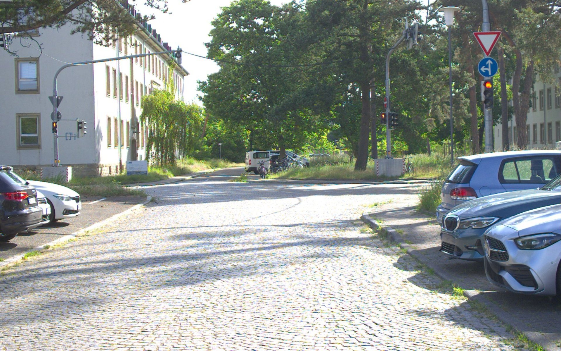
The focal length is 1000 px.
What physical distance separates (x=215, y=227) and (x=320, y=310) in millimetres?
11050

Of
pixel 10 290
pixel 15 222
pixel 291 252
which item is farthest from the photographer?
pixel 15 222

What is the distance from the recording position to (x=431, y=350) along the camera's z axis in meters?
7.71

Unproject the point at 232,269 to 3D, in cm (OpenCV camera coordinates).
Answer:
(-60, 126, 1304)

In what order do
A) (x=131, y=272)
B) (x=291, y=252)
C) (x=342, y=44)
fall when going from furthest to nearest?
(x=342, y=44) > (x=291, y=252) > (x=131, y=272)

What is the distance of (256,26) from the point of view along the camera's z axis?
2840 inches

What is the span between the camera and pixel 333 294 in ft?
35.1

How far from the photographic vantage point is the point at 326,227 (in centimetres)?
2040

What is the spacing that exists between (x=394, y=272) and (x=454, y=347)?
16.9 feet

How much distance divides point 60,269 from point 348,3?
145 ft

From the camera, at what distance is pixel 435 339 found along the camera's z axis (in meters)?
8.26

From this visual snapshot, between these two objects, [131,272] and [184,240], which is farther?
[184,240]

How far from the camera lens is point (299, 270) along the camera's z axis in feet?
42.8

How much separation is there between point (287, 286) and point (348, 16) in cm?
4614

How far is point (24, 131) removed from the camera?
62986mm

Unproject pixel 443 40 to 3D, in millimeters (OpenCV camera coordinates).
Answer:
(8179, -6480, 49651)

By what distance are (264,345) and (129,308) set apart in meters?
2.43

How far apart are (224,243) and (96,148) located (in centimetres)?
4724

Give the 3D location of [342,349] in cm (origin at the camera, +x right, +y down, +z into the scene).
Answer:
(49, 137, 777)

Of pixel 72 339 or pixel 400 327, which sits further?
pixel 400 327

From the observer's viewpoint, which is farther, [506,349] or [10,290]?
[10,290]

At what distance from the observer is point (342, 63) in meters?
54.4

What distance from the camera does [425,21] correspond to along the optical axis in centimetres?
5197
